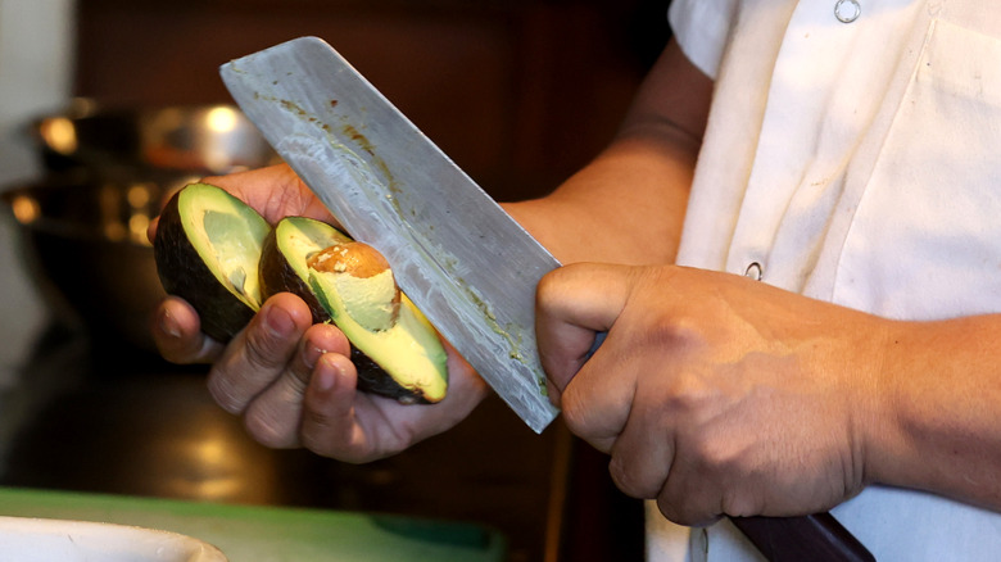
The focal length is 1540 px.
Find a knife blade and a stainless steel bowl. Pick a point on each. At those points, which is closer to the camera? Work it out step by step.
Knife blade: pixel (406, 211), depth ≈ 61.8 cm
Stainless steel bowl: pixel (149, 140), depth ≈ 142.4 cm
Comparison: 61.8 < 142.4
Closer to the camera: knife blade
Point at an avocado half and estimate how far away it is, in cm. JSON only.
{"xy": [358, 307], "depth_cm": 62.0}
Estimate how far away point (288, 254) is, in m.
0.612
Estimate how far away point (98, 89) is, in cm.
185.2
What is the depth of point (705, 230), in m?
0.667
